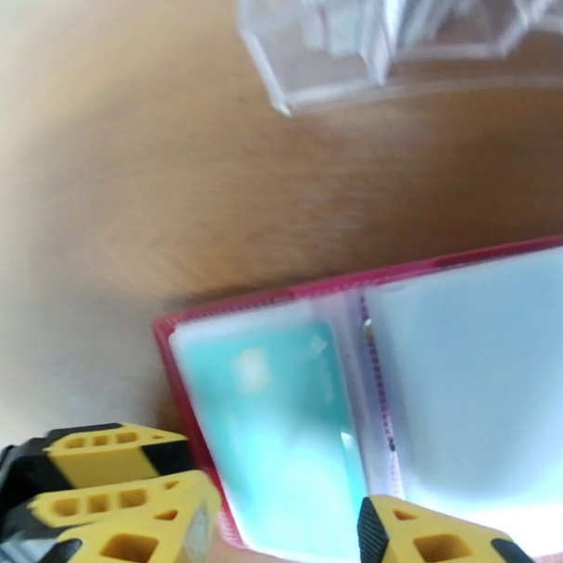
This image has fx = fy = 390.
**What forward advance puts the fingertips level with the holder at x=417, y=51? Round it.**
Around 6 centimetres to go.

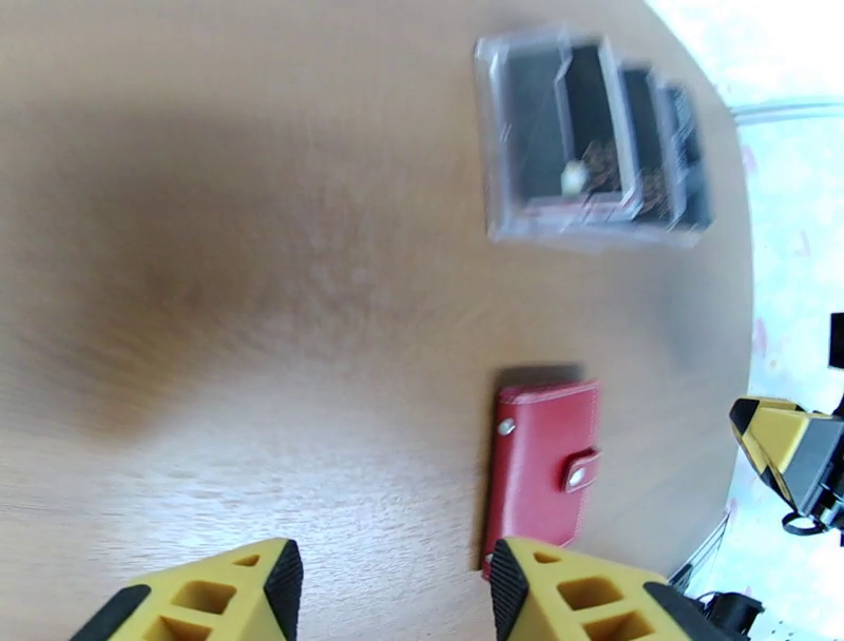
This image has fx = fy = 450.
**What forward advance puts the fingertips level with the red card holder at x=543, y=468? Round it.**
Around 10 centimetres to go.

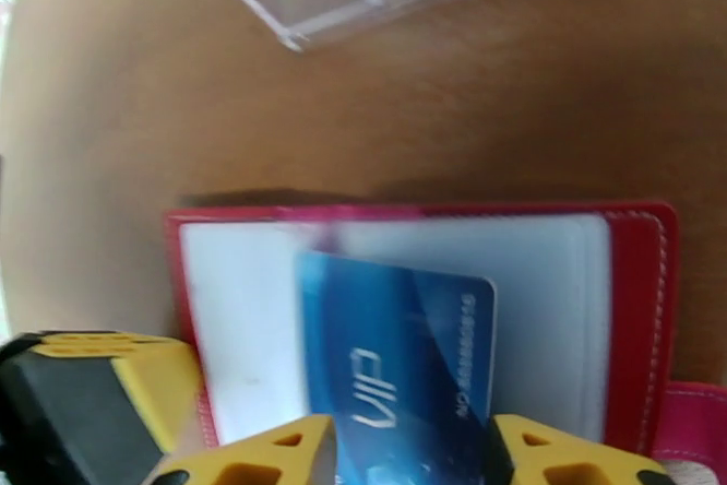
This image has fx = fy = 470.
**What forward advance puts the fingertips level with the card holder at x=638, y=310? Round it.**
Around 1 centimetre to go.

